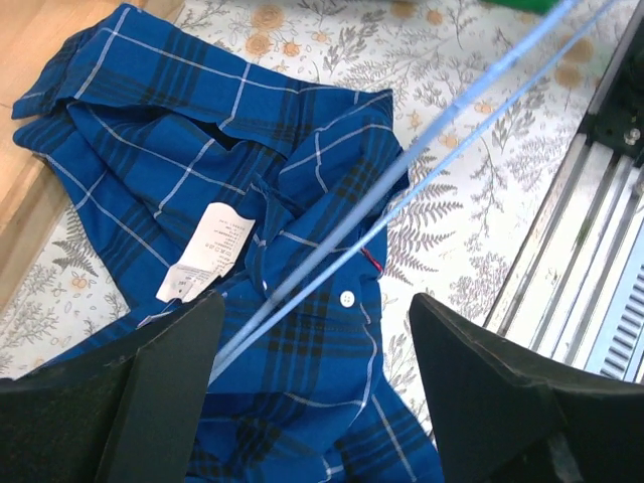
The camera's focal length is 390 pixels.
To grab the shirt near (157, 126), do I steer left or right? Left, I think.
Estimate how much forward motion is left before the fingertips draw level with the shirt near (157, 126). Approx. 219mm.
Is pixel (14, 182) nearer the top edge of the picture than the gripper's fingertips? Yes.
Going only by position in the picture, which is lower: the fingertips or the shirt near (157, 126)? In the picture, the fingertips appear lower than the shirt near (157, 126).
